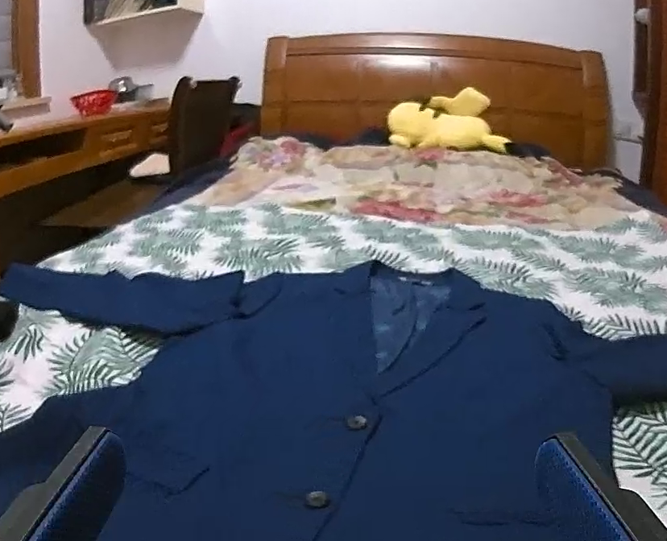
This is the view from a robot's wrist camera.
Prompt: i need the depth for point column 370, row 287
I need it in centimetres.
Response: The camera is 71.1 cm from point column 370, row 287.

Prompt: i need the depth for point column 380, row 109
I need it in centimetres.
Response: The camera is 196.4 cm from point column 380, row 109.

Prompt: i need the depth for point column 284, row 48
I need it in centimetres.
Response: The camera is 204.2 cm from point column 284, row 48.

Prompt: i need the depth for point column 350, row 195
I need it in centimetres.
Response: The camera is 132.1 cm from point column 350, row 195.

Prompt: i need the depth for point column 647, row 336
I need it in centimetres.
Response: The camera is 51.5 cm from point column 647, row 336.

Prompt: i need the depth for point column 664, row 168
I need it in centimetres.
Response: The camera is 141.8 cm from point column 664, row 168.

